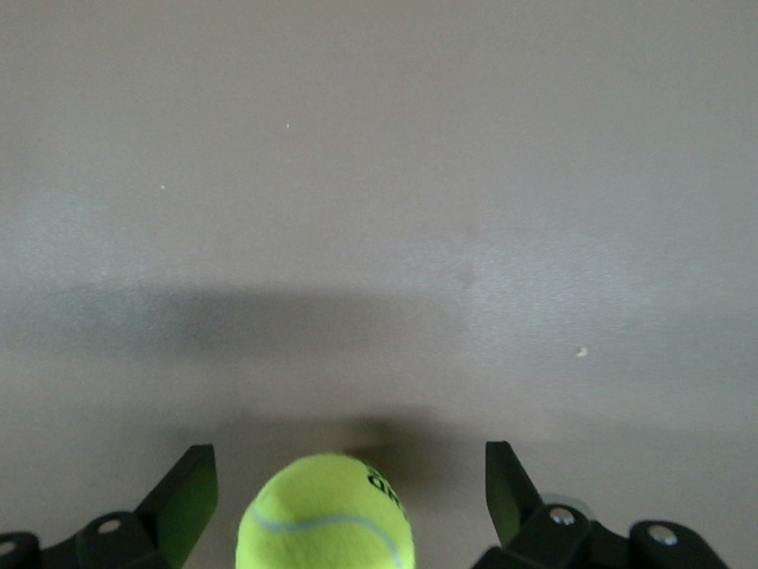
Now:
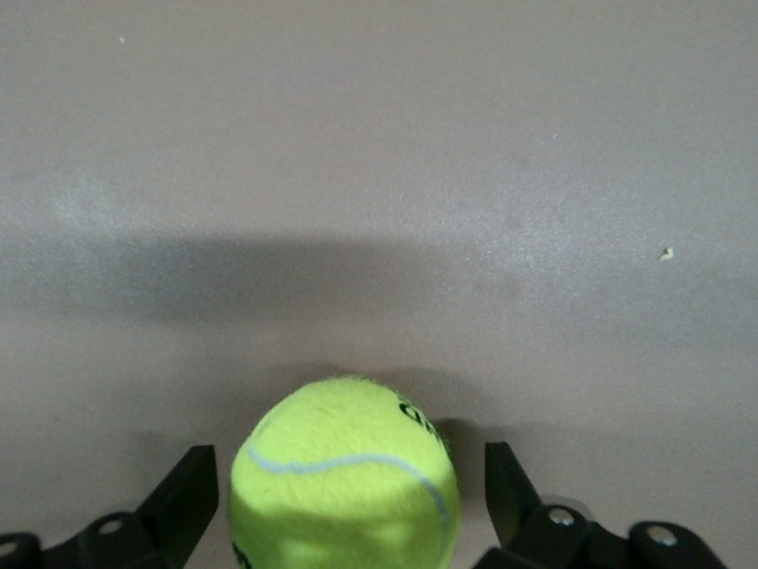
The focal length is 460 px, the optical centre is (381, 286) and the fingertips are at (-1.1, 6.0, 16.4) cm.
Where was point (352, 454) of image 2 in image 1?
[331, 516]
